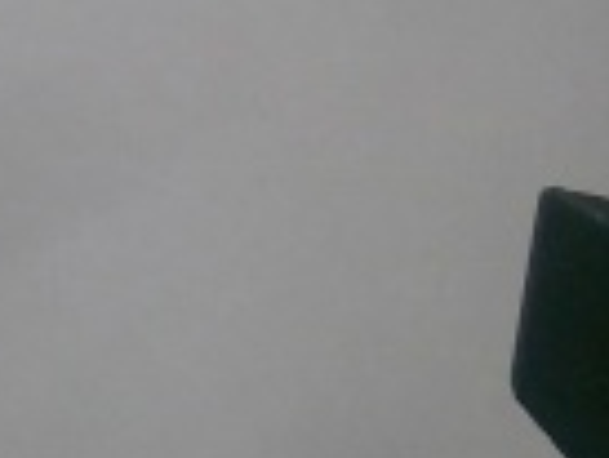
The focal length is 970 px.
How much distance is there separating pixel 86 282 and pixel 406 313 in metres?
0.081

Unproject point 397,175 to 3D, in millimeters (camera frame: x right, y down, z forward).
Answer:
(23, -14, 261)

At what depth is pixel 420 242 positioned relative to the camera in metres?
0.256

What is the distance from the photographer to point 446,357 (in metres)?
0.245

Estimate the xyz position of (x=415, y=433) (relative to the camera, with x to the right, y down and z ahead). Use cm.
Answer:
(2.4, 4.7, 23.2)

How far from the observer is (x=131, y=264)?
213mm

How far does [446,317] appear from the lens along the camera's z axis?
250 mm

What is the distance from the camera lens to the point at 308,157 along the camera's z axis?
0.249 m

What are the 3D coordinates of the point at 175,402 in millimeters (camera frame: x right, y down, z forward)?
(-28, 37, 206)

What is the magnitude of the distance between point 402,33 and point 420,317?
8.5cm

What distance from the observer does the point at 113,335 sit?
0.205m

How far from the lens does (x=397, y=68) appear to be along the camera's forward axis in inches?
10.89

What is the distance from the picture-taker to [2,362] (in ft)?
0.624

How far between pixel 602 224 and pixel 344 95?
167 mm

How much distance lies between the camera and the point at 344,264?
241 millimetres

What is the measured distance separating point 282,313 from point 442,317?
1.73 inches

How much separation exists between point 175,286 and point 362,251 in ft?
0.170
